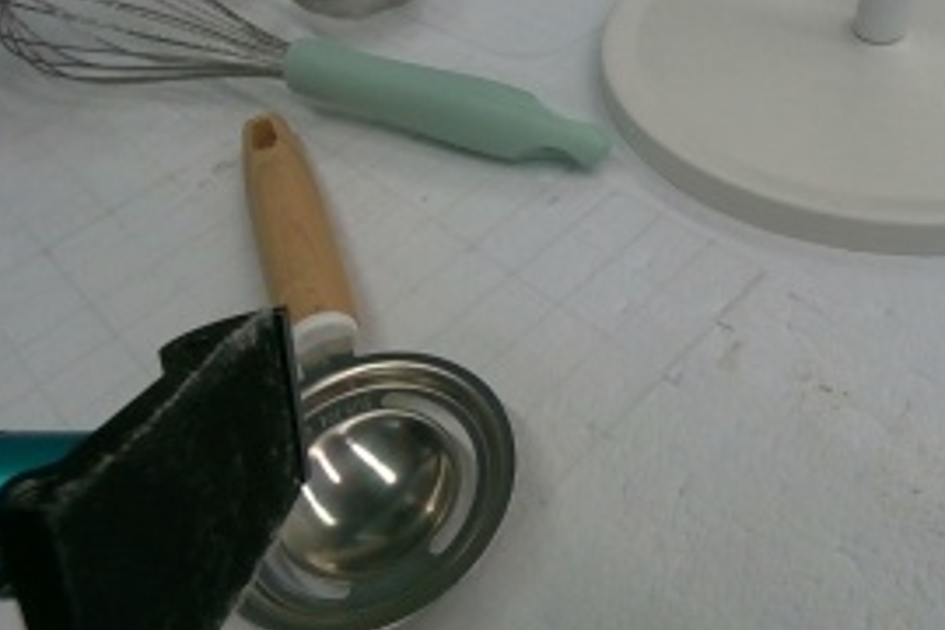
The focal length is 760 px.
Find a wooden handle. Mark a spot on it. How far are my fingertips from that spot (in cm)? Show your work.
Where the fingertips would meet: pixel (642, 360), depth ≈ 11.2 cm
Wooden handle: pixel (299, 229), depth ≈ 22.5 cm
Forward = object depth - fingertip depth = 22.5 - 11.2 = 11.3 cm
Right of the fingertips ≈ -9.3 cm
Down from the fingertips ≈ -3.1 cm
Distance = √(forward² + right² + down²) = √(11.3² + (-9.3)² + (-3.1)²) = 15.0 cm
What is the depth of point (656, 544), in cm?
17.2
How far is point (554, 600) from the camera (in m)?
0.166
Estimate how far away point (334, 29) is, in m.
0.340
